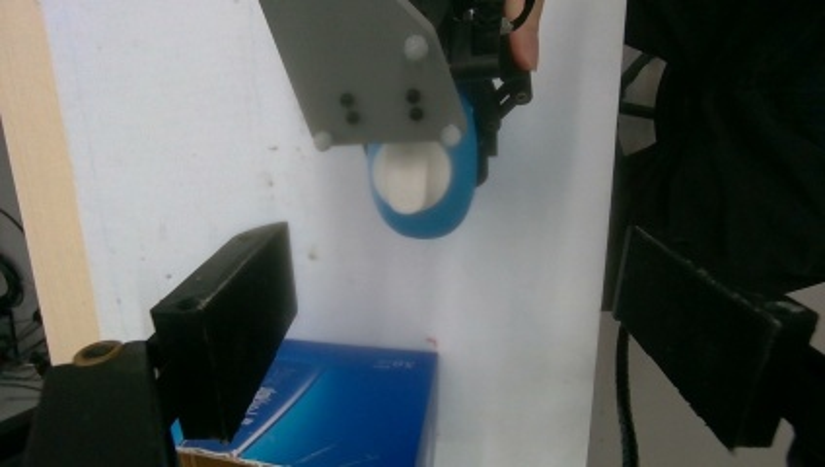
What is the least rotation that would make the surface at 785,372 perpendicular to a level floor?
77°.
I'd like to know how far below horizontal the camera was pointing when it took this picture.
75°.
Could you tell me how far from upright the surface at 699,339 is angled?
14°.
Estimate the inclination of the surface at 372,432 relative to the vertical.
2°.
